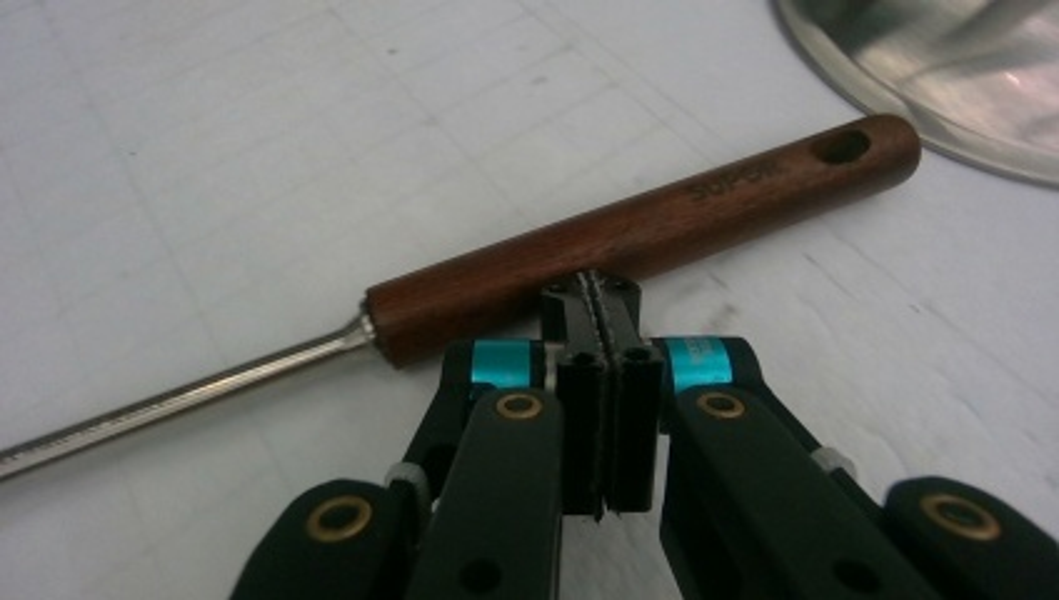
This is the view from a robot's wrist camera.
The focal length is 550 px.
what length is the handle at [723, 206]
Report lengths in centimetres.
12.6
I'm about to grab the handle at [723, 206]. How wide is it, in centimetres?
1.6
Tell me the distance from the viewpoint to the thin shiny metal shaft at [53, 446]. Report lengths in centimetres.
10.1
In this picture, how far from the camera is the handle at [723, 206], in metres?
0.115
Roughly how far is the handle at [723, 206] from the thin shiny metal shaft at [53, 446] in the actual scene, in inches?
5.5
